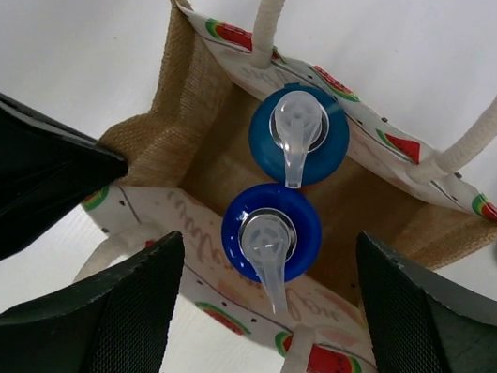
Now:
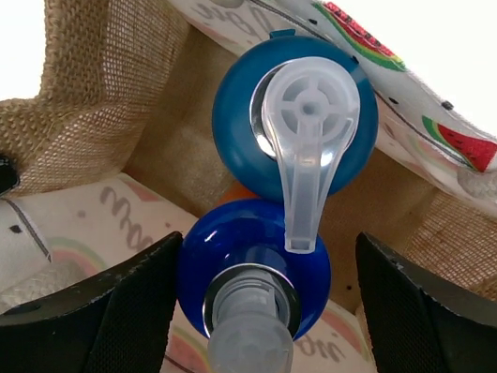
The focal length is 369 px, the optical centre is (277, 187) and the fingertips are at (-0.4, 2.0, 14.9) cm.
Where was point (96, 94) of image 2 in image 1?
[175, 115]
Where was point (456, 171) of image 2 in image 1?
[404, 166]
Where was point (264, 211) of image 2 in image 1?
[280, 190]
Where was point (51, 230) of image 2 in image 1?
[140, 208]
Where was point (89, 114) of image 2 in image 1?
[168, 131]
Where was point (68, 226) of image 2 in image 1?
[150, 208]
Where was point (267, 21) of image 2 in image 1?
[285, 78]
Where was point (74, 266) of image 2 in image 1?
[152, 230]
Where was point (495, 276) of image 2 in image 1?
[438, 240]
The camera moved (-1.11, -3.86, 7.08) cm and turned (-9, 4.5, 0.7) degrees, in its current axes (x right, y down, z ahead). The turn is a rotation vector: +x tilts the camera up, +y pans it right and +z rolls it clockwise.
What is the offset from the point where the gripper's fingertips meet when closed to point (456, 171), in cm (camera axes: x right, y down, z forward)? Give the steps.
Same point in image 1: (404, 166)
Lens distortion: small
With the camera's turn undone = (404, 166) rotated by (9, -4.5, -0.7) degrees = (374, 107)
Parallax in x = 374 − 456 = -82 px
Pixels from centre = 374 − 277 = 97 px
Depth = (focal length × move right − pixels from centre × move ahead) / parallax = (369 × (-1.11) − 97 × 7.08) / (-82) = (-409.59 − 686.76) / (-82) = -1096.35 / (-82) = 13.4 cm
Right of the camera = (x − centre x) × depth / focal length = (456 − 277) × 13.4 / 369 = 6.5 cm
Down from the camera = (y − centre y) × depth / focal length = (171 − 187) × 13.4 / 369 = -0.6 cm
Offset = (right, down, depth) − fingertips = (6.5, -0.6, 13.4) − (-0.4, 2.0, 14.9) = (6.9, -2.6, -1.5) cm
Between the fingers? no
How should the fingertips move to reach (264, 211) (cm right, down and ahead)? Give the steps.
Same point in image 1: (280, 190)
Lens distortion: small
With the camera's turn undone = (280, 190) rotated by (9, -4.5, -0.7) degrees = (250, 132)
Parallax in y = 132 − 211 = -79 px
Pixels from centre = 132 − 187 = -55 px
Depth = (focal length × move down − pixels from centre × move ahead) / parallax = (369 × (-3.86) − (-55) × 7.08) / (-79) = (-1424.34 − (-389.4)) / (-79) = -1034.94 / (-79) = 13.1 cm
Right of the camera = (x − centre x) × depth / focal length = (264 − 277) × 13.1 / 369 = -0.5 cm
Down from the camera = (y − centre y) × depth / focal length = (211 − 187) × 13.1 / 369 = 0.9 cm
Offset = (right, down, depth) − fingertips = (-0.5, 0.9, 13.1) − (-0.4, 2.0, 14.9) = (-0.1, -1.1, -1.8) cm
Between the fingers? no
